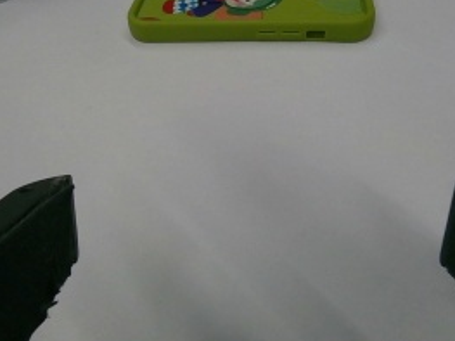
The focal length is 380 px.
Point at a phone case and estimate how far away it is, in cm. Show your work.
Position in the image: (270, 2)
Edges: (135, 1), (371, 1)
Apparent size = 371 − 135 = 236 px
Real size ≈ 14.8 cm
Depth = focal length × real size ÷ apparent size = 380 × 14.8 ÷ 236 = 23.8 cm
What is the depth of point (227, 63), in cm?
22.0
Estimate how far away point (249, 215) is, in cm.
15.6
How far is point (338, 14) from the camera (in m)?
0.222
